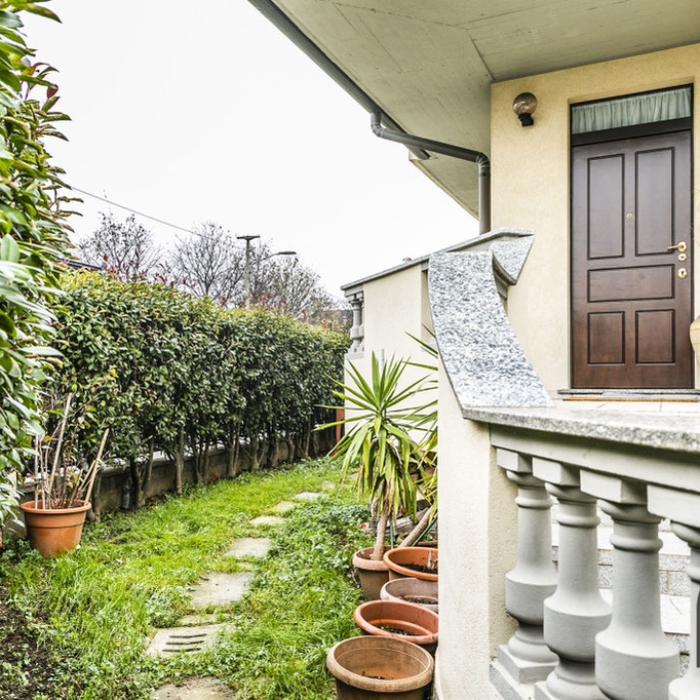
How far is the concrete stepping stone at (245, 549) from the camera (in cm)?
468.4
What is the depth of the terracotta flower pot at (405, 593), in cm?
315.2
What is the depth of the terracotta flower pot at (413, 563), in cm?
342.2
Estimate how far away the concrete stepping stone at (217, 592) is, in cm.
382.6
